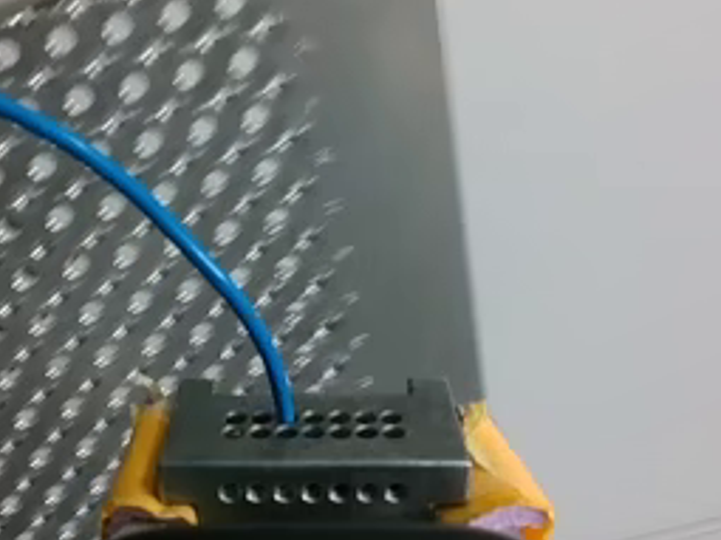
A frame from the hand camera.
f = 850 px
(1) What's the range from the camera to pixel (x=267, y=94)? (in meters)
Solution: Depth: 0.311 m.
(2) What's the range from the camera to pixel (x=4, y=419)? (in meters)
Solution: Depth: 0.345 m.
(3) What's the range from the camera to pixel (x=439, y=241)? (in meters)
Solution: Depth: 0.344 m.
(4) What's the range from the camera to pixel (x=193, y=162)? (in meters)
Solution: Depth: 0.316 m.
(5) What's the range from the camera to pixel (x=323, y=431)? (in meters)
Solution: Depth: 0.114 m.
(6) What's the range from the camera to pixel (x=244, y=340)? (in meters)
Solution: Depth: 0.347 m.
